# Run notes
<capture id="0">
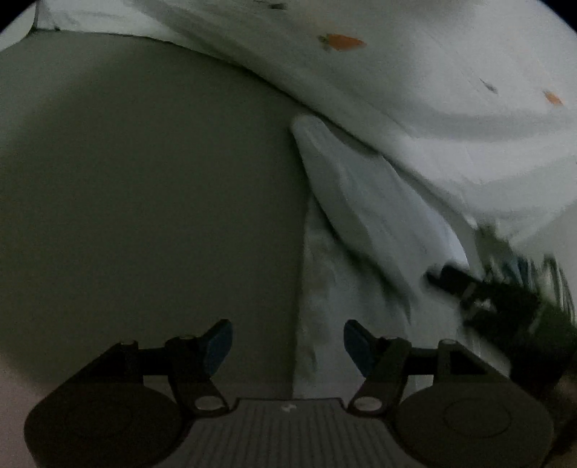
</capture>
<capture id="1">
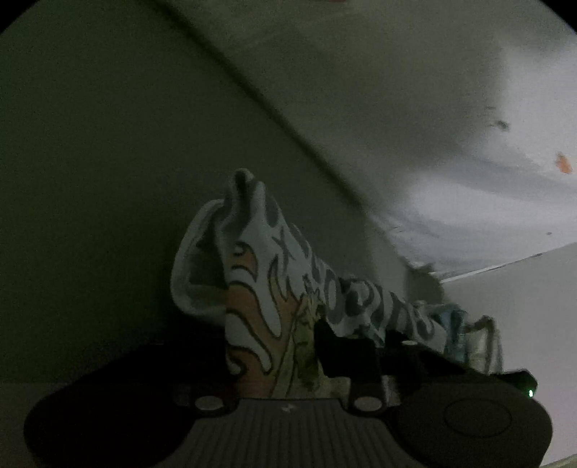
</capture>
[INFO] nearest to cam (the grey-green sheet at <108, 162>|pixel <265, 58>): grey-green sheet at <108, 162>
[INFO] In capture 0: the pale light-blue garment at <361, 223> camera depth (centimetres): 28.9
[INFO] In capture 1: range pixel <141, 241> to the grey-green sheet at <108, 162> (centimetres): 6.5
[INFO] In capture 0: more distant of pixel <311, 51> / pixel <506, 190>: pixel <506, 190>
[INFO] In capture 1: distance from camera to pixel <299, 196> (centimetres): 37.7
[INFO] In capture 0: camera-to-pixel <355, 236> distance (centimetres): 28.8
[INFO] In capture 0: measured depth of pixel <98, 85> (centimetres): 20.9
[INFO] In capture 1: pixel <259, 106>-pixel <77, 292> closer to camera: pixel <77, 292>
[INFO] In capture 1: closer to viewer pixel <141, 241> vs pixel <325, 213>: pixel <141, 241>
